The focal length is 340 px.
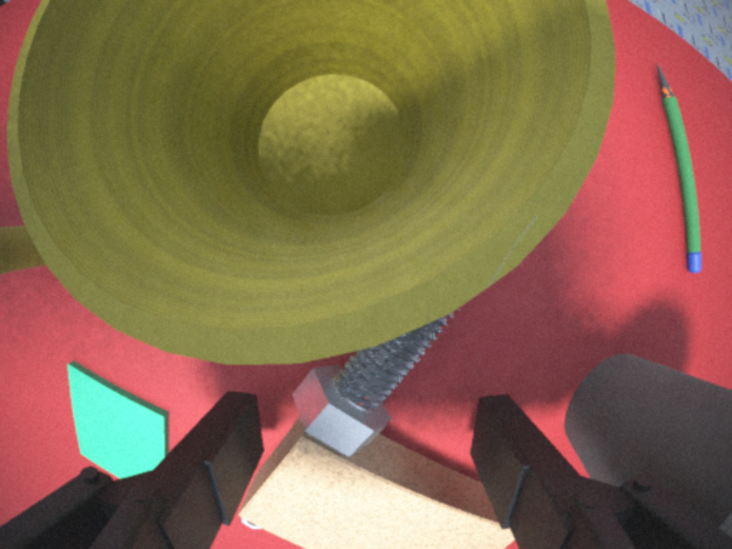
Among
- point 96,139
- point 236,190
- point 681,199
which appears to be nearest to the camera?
point 96,139

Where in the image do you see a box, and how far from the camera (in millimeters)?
(368,499), 87 millimeters

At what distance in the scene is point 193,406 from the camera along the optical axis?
110 mm

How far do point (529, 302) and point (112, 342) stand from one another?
157 mm

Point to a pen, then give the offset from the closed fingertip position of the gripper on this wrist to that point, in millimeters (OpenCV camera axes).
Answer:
(684, 175), offset (128, -89, -10)

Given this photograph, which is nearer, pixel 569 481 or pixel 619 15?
pixel 569 481

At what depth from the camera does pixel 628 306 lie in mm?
103

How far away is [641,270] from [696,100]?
9.5cm

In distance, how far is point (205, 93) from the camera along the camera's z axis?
62 millimetres

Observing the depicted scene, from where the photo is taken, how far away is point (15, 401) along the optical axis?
0.12 m

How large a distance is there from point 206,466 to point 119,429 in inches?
3.50

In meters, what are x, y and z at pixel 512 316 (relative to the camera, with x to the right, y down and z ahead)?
(0.048, 0.014, 0.103)

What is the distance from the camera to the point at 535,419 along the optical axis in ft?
0.36

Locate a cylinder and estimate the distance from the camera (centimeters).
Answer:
[17,250], 7.3 centimeters

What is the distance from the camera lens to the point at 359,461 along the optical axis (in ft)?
0.29

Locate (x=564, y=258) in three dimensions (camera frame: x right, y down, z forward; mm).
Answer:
(67, -6, 100)

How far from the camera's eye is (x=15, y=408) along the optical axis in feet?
0.38

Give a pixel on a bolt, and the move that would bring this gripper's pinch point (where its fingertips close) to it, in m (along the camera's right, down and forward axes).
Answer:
(359,389), offset (-0.002, -0.018, -0.011)

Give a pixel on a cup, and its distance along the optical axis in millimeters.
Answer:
[310, 125], 91 millimeters

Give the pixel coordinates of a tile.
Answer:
(116,425)

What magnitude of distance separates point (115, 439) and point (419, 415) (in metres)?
0.13

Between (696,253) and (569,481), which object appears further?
(696,253)

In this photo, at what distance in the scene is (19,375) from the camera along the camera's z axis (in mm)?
112
